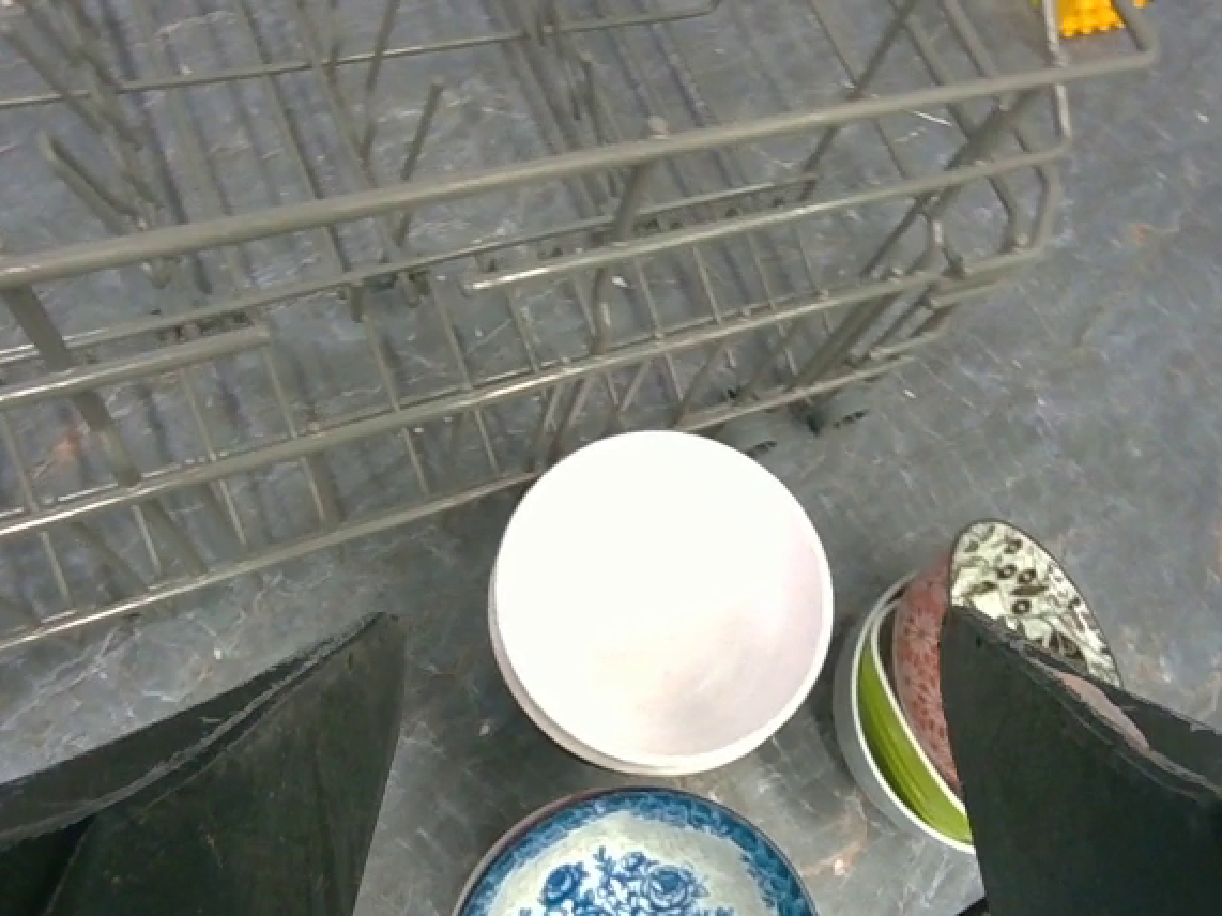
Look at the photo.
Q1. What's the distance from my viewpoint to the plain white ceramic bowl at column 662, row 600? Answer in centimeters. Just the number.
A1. 30.0

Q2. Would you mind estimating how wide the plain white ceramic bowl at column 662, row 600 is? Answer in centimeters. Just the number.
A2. 11.0

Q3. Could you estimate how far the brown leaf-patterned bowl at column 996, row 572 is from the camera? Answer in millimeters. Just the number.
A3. 379

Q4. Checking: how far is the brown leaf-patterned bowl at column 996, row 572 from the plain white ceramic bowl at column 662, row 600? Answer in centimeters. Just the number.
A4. 15.7

